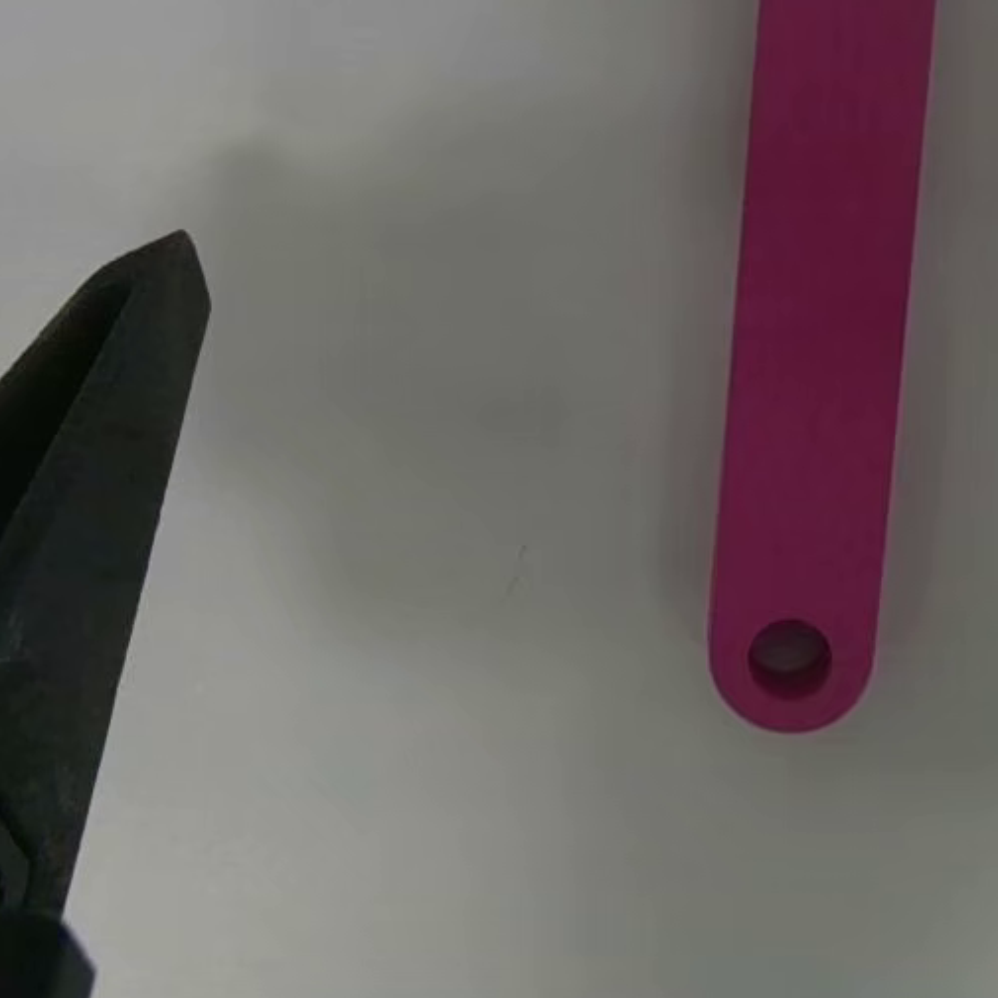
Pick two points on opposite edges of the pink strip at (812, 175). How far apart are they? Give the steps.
Actual size ≈ 1.8 cm
Opposite edges: (745, 170), (920, 184)
Size in pixels = √((920 − 745)² + (184 − 170)²) = 176 px
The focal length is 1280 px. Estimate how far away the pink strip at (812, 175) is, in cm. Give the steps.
Distance from the camera = focal length × actual size ÷ size in pixels = 1280 × 1.8 ÷ 176 = 13.1 cm
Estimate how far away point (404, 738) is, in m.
0.156
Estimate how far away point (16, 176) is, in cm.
15.4
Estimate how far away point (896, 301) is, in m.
0.133
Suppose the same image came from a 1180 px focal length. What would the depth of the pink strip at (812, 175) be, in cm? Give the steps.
Distance from the camera = focal length × actual size ÷ size in pixels = 1180 × 1.8 ÷ 176 = 12.1 cm
